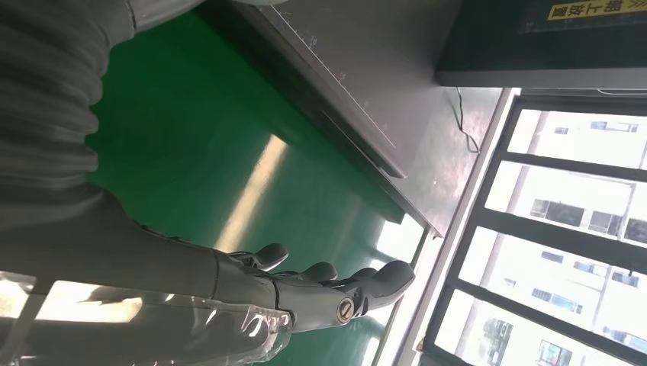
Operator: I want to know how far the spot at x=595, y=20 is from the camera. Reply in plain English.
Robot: Maybe 366 mm.
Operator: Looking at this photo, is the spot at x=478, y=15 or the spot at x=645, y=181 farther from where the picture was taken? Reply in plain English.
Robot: The spot at x=645, y=181 is farther.
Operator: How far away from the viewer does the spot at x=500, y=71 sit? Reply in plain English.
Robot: I'd estimate 405 mm.
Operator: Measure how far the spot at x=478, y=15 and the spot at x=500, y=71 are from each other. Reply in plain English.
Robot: It comes to 100 mm.
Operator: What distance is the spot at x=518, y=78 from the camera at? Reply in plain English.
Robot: Around 403 mm.
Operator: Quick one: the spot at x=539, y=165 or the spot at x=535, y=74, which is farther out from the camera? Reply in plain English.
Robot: Looks like the spot at x=539, y=165.
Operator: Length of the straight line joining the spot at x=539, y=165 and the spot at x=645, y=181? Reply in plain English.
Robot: Straight line: 771 mm.
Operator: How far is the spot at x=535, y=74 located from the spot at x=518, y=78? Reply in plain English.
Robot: It's about 20 mm.
